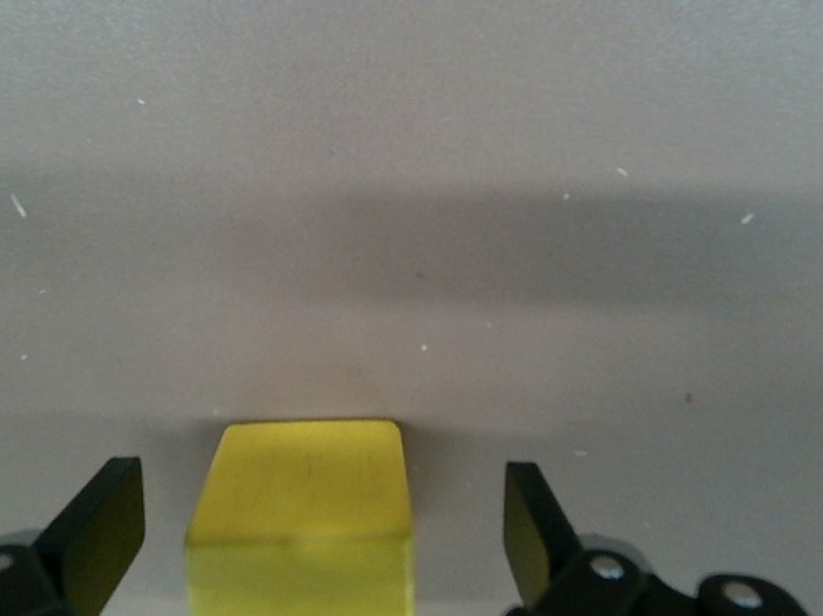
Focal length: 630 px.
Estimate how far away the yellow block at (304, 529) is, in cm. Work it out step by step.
Actual size ≈ 4.8 cm
Edges: (189, 529), (412, 529)
Size in the image = 412 − 189 = 223 px
Depth = focal length × actual size ÷ size in the image = 630 × 4.8 ÷ 223 = 13.6 cm
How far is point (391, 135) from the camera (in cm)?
16.0
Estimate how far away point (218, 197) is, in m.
0.165
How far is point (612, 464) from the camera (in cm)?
18.2
